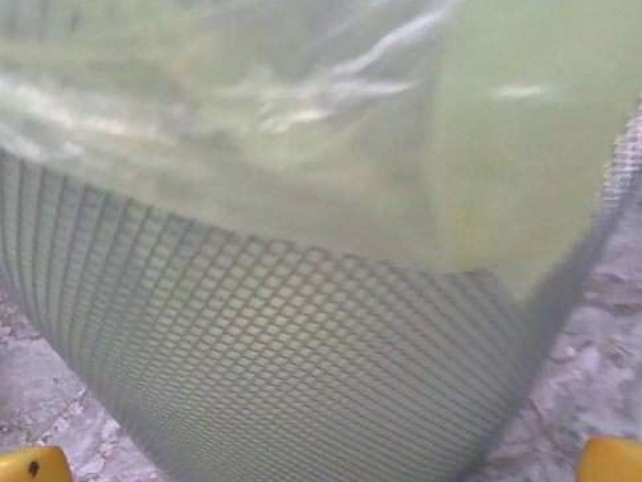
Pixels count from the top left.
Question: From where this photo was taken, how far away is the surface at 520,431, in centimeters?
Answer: approx. 22 cm

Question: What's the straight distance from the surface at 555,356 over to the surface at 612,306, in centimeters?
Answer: approx. 5 cm

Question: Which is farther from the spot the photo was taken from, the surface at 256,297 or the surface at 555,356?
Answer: the surface at 555,356

